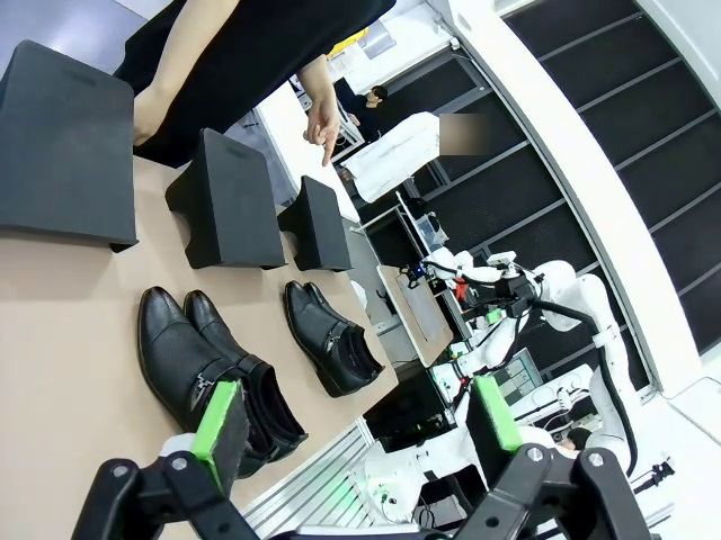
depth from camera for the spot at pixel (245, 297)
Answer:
about 0.75 m
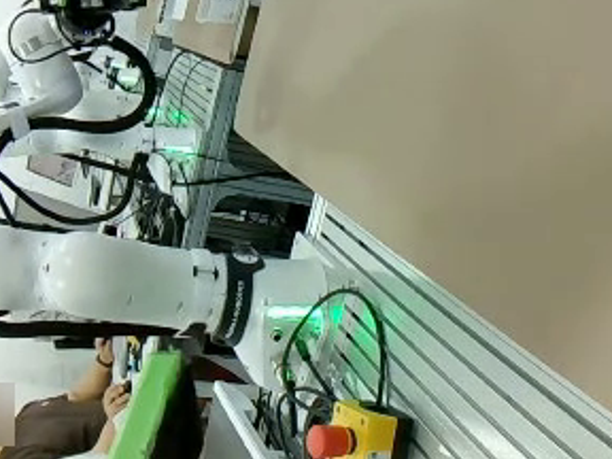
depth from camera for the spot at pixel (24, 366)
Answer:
about 4.56 m
